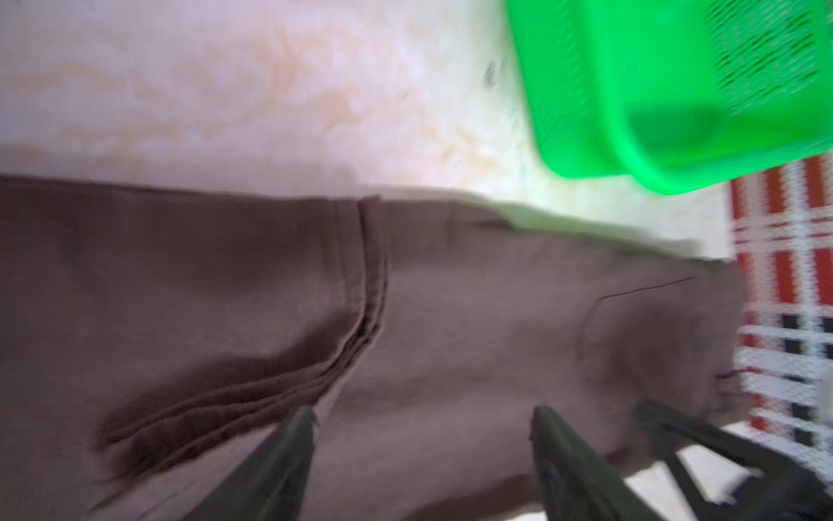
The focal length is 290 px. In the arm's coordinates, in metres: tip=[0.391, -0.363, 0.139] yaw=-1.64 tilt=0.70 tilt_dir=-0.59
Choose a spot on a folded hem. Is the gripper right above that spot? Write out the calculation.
Folded hem: pixel (365, 289)
Going straight down, the gripper lands at: (361, 361)
Error right in the picture ~ 0.001 m
Error up in the picture ~ 0.041 m
Picture right, in the arm's axes = (cos(yaw), sin(yaw)) = (cos(-1.64), sin(-1.64)) = (-0.069, -0.998)
Picture up, in the arm's axes = (-sin(yaw), cos(yaw)) = (0.998, -0.069)
Move = error right * picture right + error up * picture up = 0.001 * (-0.069, -0.998) + 0.041 * (0.998, -0.069) = (0.041, -0.004) m
Goal = tip + move = (0.391, -0.363) + (0.041, -0.004) = (0.432, -0.367) m
Length of the move = sqrt(0.041**2 + (-0.004)**2) = 0.041 m
Lined up (within 0.02 m)? 0.041 >= 0.02, so no
